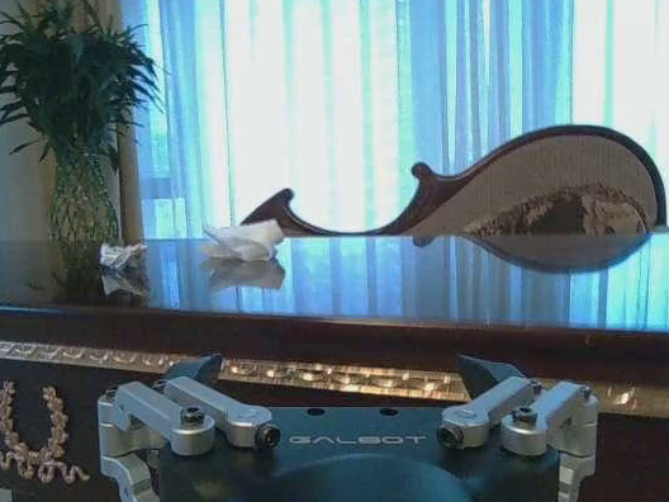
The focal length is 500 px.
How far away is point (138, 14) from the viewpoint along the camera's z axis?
8.992 ft

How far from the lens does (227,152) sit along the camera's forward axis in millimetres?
2676

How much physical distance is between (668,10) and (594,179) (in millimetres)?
1081

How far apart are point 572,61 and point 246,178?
1661 millimetres

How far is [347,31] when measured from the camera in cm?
245.0

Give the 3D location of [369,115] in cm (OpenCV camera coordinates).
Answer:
(17.2, -67.3, 246.9)

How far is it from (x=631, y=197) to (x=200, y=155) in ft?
6.80

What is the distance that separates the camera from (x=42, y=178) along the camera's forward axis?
280.1 cm

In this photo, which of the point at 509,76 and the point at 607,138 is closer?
the point at 607,138

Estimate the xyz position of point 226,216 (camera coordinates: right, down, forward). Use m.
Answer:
(-0.595, -0.193, 2.700)

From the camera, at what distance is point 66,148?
205.8 cm

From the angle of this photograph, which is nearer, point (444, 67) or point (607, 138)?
point (607, 138)

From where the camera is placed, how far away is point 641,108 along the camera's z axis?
218.6 centimetres

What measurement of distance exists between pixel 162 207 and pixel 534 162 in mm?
2021

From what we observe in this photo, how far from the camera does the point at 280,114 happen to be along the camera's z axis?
8.453ft

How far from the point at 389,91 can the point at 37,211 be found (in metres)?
2.08

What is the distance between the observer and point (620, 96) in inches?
86.78

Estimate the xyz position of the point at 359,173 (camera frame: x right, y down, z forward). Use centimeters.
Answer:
(12.4, -39.5, 251.0)

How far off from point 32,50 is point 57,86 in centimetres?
17.3

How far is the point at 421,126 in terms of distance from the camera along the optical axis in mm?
2418
